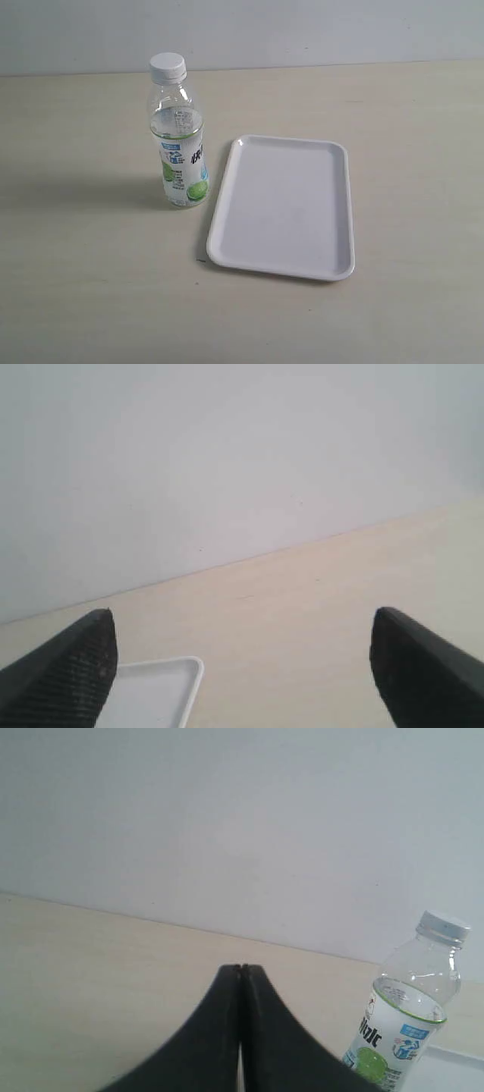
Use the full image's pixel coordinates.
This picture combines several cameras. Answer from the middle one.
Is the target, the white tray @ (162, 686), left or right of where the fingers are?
left
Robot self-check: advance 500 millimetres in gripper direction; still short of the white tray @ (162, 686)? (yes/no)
no
